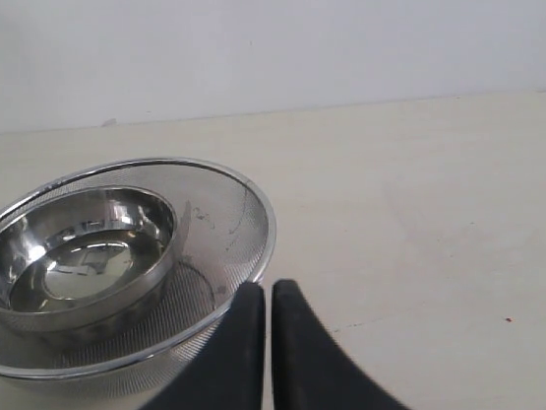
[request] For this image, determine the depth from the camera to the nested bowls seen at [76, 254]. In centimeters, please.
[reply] 38.6 centimeters
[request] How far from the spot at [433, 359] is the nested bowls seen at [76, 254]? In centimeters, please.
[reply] 27.5 centimeters
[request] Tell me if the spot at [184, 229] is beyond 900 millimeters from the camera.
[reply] no
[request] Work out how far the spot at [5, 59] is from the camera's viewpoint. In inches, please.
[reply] 24.8 inches
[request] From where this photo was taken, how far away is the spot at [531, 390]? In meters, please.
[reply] 0.306 meters
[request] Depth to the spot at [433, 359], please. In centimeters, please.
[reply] 32.9 centimeters
